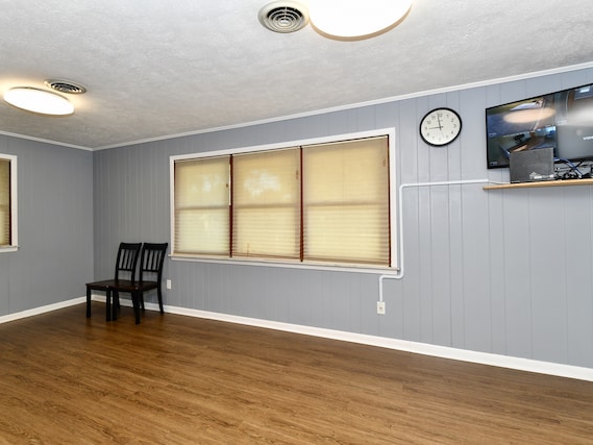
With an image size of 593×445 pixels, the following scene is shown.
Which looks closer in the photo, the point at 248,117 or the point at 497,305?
the point at 497,305

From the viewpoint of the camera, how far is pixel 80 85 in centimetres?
270

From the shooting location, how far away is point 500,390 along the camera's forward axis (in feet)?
8.08

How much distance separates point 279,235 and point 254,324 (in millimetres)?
1096

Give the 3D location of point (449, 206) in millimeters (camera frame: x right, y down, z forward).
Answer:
(1359, -139, 3021)

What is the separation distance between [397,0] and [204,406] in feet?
8.53

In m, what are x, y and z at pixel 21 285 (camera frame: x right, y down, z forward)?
(-3.54, 0.81, 4.17)

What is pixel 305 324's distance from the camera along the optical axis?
143 inches

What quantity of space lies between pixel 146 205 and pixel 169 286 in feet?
3.85

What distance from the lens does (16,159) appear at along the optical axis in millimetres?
4106

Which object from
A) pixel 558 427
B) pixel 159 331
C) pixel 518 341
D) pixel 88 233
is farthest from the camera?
pixel 88 233

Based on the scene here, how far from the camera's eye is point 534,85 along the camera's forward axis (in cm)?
274

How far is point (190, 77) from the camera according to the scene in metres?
2.63

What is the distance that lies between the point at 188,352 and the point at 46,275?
2.80 metres

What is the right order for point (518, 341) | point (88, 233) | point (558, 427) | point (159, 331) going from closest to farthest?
point (558, 427) → point (518, 341) → point (159, 331) → point (88, 233)

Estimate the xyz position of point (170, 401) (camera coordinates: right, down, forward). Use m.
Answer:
(-0.87, 1.23, 2.26)

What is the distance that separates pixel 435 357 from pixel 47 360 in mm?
3452

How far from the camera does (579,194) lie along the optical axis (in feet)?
8.59

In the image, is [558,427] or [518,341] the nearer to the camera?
[558,427]

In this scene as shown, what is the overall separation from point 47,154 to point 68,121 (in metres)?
1.20

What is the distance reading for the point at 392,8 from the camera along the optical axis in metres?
1.61

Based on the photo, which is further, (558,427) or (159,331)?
(159,331)

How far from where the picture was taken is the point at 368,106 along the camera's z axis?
331 centimetres
